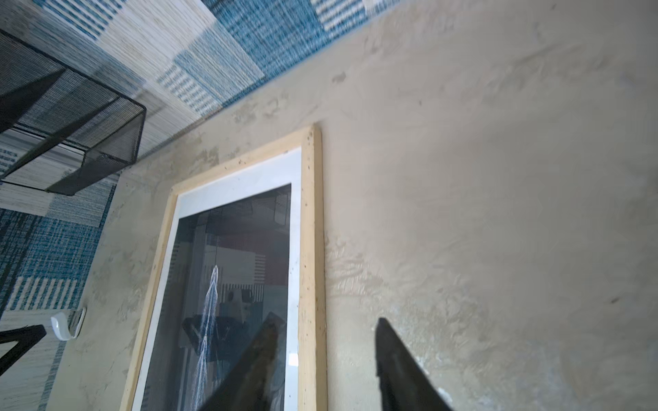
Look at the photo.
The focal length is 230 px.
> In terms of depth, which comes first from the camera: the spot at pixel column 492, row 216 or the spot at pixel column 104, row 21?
spot at pixel column 492, row 216
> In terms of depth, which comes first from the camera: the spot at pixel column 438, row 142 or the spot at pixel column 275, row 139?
spot at pixel column 438, row 142
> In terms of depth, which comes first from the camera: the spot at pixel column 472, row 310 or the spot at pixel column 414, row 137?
spot at pixel column 472, row 310
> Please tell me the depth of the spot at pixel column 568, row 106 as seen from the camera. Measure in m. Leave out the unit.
0.189
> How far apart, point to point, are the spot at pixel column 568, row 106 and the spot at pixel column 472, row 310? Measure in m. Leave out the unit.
0.174
